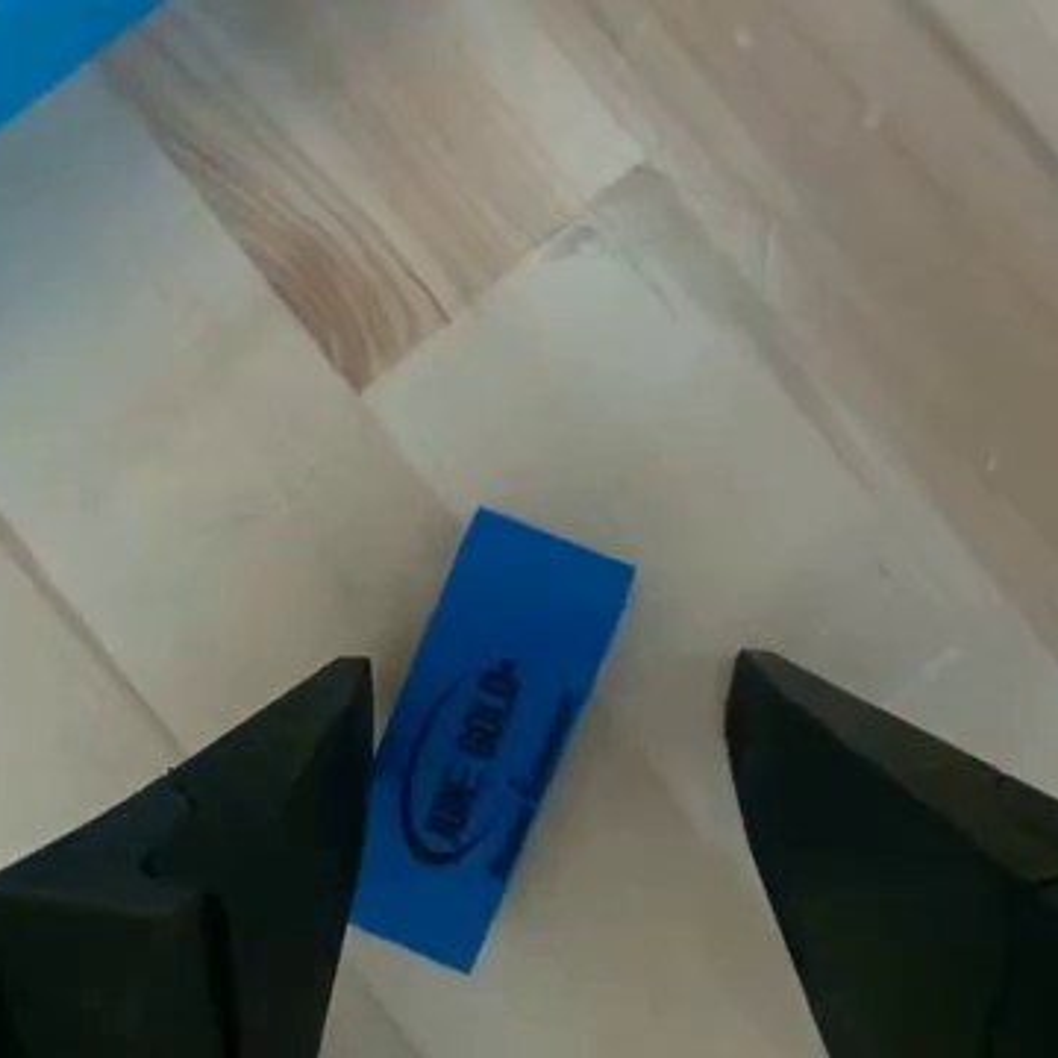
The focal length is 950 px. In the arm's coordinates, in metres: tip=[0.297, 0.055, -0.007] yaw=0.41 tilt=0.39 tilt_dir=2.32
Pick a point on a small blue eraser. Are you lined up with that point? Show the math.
Small blue eraser: at (495, 733)
Where the gripper would land: (552, 695)
Gap right in the picture ≈ -0.006 m
Gap up in the picture ≈ -0.004 m
Picture right, in the arm's axes = (cos(yaw), sin(yaw)) = (cos(0.41), sin(0.41)) = (0.917, 0.399)
Picture up, in the arm's axes = (-sin(yaw), cos(yaw)) = (-0.399, 0.917)
Move = gap right * picture right + gap up * picture up = -0.006 * (0.917, 0.399) + (-0.004) * (-0.399, 0.917) = (-0.004, -0.006) m
New position = tip + move = (0.297, 0.055) + (-0.004, -0.006) = (0.293, 0.049) m
Distance to move = sqrt((-0.004)^2 + (-0.006)^2) = 0.007 m
Lined up (within 0.02 m)? 0.007 < 0.02, so yes
